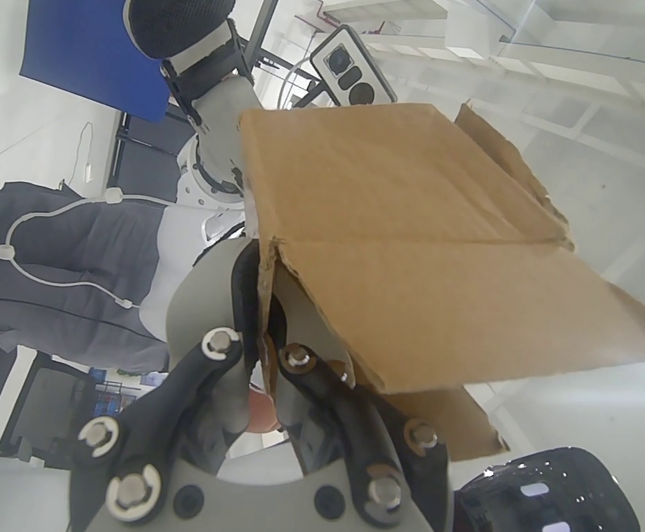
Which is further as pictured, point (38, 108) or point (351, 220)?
point (38, 108)

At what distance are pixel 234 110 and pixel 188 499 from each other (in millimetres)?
207

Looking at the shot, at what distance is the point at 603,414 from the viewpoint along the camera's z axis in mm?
3522

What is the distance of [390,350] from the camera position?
0.078 metres

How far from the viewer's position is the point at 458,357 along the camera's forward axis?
3.15 inches

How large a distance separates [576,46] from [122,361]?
6.097 m

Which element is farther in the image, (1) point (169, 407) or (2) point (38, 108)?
(2) point (38, 108)

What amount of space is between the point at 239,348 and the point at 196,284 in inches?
1.39

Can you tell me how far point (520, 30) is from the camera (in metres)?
4.778

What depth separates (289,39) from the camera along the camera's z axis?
6340mm

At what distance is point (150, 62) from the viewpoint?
1.537ft

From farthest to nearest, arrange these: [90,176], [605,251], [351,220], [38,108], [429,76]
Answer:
[429,76], [605,251], [90,176], [38,108], [351,220]

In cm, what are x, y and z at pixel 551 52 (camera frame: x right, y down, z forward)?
(292.8, -272.8, 457.6)

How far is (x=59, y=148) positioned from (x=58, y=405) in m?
1.877

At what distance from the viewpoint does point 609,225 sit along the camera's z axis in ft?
13.735

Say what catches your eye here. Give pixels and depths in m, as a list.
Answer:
- carton [389,238]: 0.097 m

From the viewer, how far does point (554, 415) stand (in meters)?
3.876

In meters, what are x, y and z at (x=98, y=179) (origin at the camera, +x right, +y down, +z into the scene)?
(-2.563, -1.016, 3.463)
